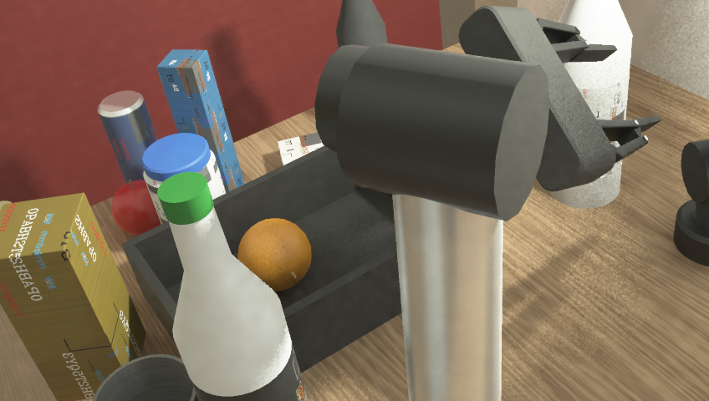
Is the box at pixel (x=66, y=294) located more distant from the camera compared to the bottle at pixel (x=225, y=308)? (Y/N) -> Y.
What margin of depth does the can at pixel (x=128, y=130) have over pixel (x=109, y=325) (m)? -> Roughly 0.197 m.
Is pixel (x=579, y=378) farther from the camera than pixel (x=252, y=399)? (Y/N) -> Y.
